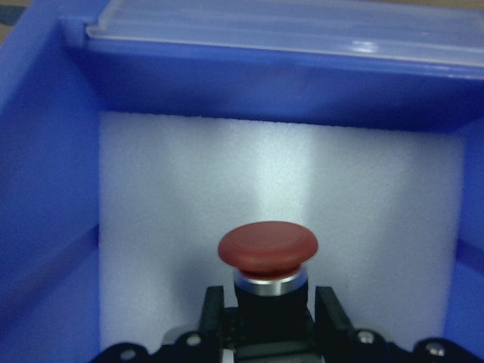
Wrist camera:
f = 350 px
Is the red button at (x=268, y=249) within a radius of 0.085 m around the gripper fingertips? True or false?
true
